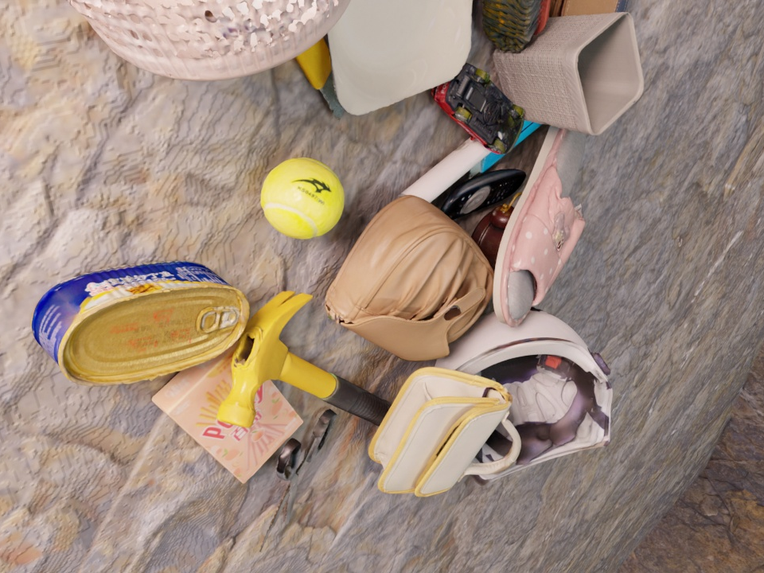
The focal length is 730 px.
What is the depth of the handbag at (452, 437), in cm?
83.5
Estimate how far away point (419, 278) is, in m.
0.68
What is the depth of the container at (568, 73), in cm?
72.2
